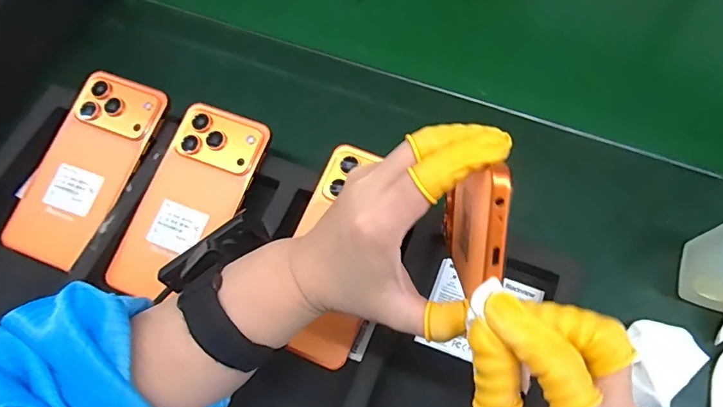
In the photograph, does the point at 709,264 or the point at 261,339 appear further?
the point at 709,264

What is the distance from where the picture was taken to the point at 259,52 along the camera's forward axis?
1.601ft

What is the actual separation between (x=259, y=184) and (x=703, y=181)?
0.384 metres

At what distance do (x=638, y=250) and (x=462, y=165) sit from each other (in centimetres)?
25.8

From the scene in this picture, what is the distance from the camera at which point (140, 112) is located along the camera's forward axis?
0.409 meters

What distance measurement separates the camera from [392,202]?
0.209m

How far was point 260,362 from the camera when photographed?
25.9cm

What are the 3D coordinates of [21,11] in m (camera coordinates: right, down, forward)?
(-0.304, -0.171, 0.456)

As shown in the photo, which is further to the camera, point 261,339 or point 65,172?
point 65,172

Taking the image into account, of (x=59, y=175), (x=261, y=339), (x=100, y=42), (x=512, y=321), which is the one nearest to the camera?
(x=512, y=321)

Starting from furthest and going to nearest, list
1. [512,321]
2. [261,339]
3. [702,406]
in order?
[702,406], [261,339], [512,321]

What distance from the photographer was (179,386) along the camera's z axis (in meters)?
0.256

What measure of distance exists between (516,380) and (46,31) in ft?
1.693

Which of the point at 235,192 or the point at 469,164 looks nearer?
the point at 469,164

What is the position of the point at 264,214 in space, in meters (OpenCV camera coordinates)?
(-0.076, 0.009, 0.372)

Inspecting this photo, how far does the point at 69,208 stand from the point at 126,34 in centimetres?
20.4

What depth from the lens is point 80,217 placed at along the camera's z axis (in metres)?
0.392

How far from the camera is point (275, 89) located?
0.463 meters

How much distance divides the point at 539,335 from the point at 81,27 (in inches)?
20.38

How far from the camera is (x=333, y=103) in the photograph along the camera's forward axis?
43.9cm

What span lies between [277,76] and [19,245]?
0.261 meters

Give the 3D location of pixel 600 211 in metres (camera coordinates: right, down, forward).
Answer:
(0.207, 0.007, 0.377)

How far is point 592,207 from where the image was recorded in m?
0.379
